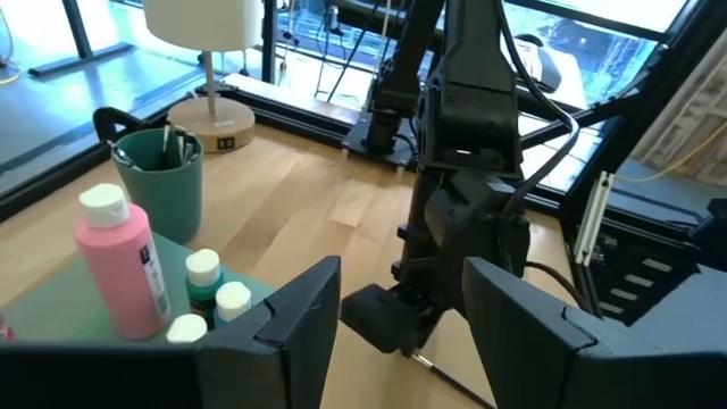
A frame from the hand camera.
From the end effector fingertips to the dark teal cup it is 34.2 centimetres.
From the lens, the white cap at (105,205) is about 26.2 centimetres away.
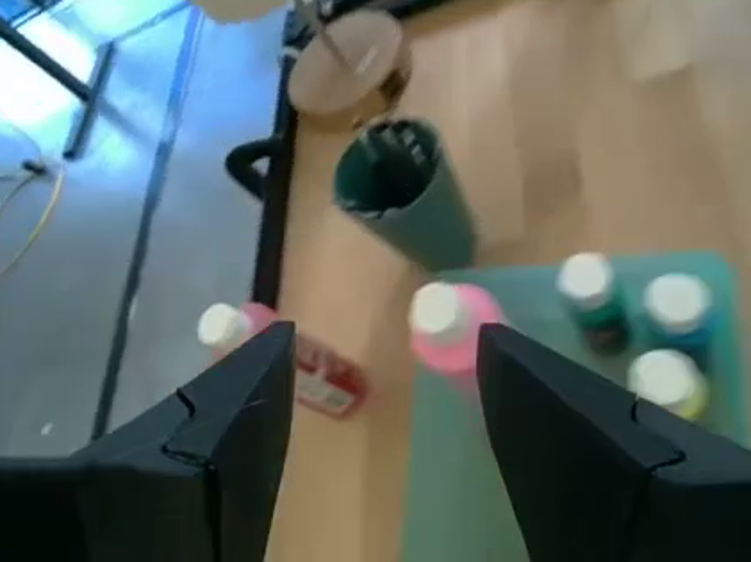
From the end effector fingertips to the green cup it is 35.3 centimetres.
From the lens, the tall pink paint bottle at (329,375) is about 42.6 centimetres away.
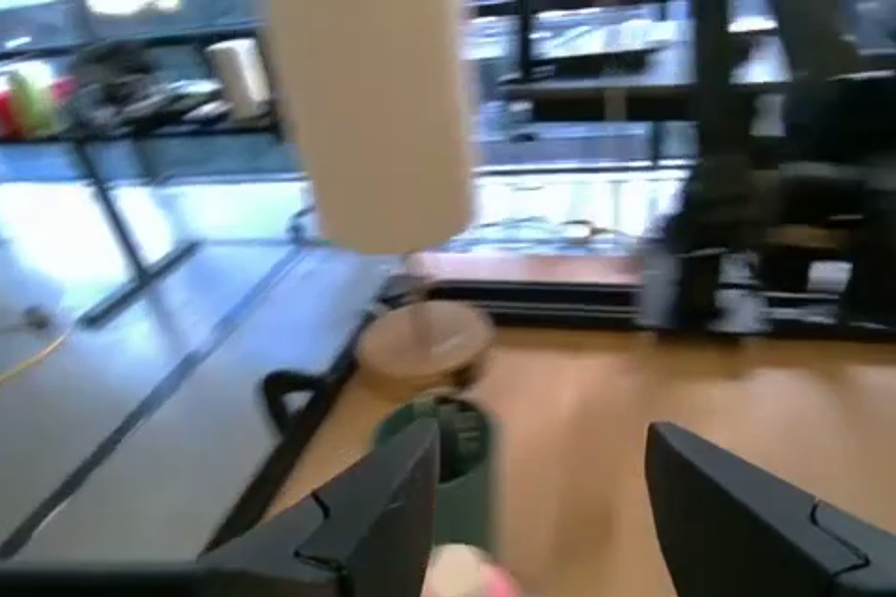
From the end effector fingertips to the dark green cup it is 26.7 centimetres.
